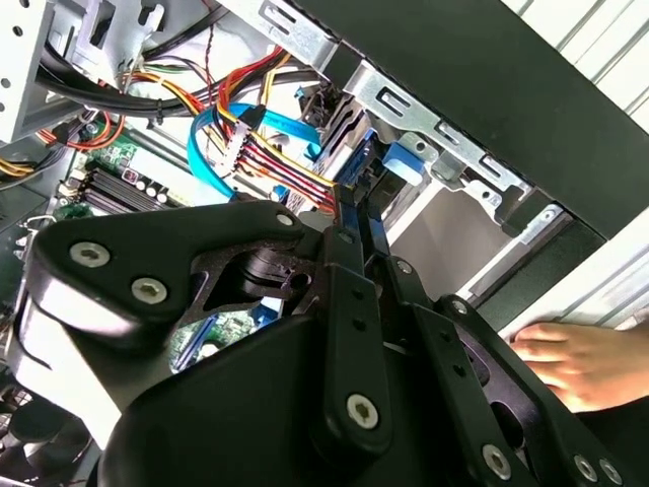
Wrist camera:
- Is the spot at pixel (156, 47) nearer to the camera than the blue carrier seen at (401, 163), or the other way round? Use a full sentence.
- Between the spot at pixel (156, 47) and the blue carrier seen at (401, 163), the nearer to the camera turns out to be the blue carrier seen at (401, 163).
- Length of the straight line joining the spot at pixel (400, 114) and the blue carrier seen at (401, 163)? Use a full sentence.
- The vector from the spot at pixel (400, 114) to the blue carrier seen at (401, 163) has a length of 2.1 cm.
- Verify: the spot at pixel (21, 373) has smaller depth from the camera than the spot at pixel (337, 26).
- Yes
